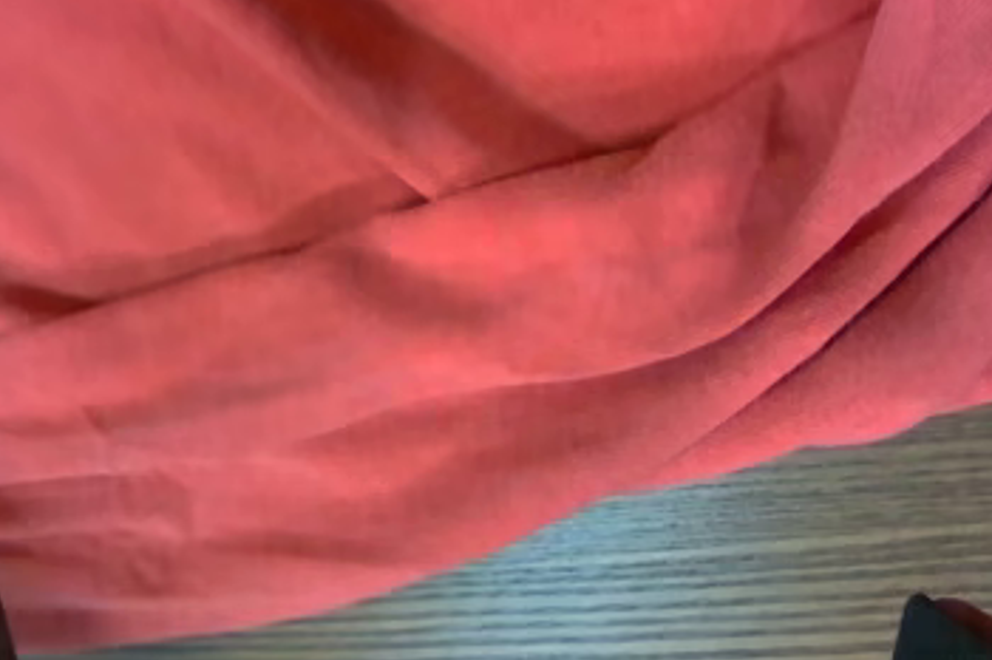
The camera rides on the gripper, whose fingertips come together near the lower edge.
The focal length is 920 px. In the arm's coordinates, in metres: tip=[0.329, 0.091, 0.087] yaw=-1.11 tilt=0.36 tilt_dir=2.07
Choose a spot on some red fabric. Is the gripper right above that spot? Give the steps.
Red fabric: pixel (270, 185)
Spot straight below the gripper: (650, 288)
Gap right in the image: about -0.087 m
Gap up in the image: about 0.007 m
Image right, in the arm's axes = (cos(yaw), sin(yaw)) = (cos(-1.11), sin(-1.11)) = (0.445, -0.896)
Image up, in the arm's axes = (-sin(yaw), cos(yaw)) = (0.896, 0.445)
Move = gap right * image right + gap up * image up = -0.087 * (0.445, -0.896) + 0.007 * (0.896, 0.445) = (-0.032, 0.081) m
Goal = tip + move = (0.329, 0.091) + (-0.032, 0.081) = (0.297, 0.172) m
Distance to move = sqrt((-0.032)^2 + 0.081^2) = 0.087 m
Lined up (within 0.02 m)? 0.087 >= 0.02, so no
